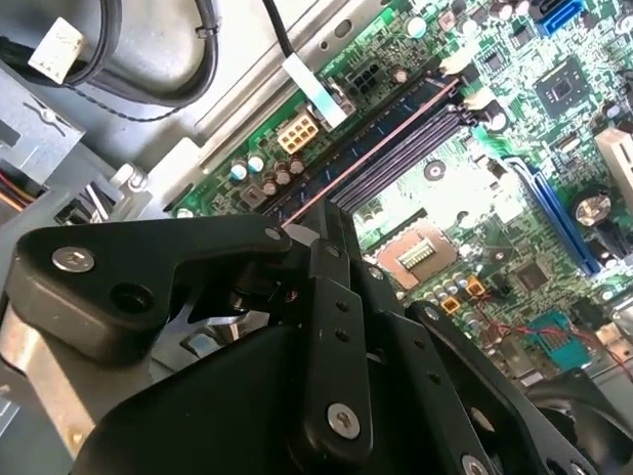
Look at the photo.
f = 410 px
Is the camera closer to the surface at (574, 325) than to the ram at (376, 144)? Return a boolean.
false
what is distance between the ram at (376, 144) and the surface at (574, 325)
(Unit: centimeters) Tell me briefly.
The ram at (376, 144) and the surface at (574, 325) sit about 20.0 cm from each other.
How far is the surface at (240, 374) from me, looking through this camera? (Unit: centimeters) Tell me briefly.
Looking through the camera, the surface at (240, 374) is about 7.1 cm away.
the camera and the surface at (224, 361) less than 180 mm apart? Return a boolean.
true
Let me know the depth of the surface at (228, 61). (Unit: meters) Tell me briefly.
The surface at (228, 61) has a depth from the camera of 0.197 m.
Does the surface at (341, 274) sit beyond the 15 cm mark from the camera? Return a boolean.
false
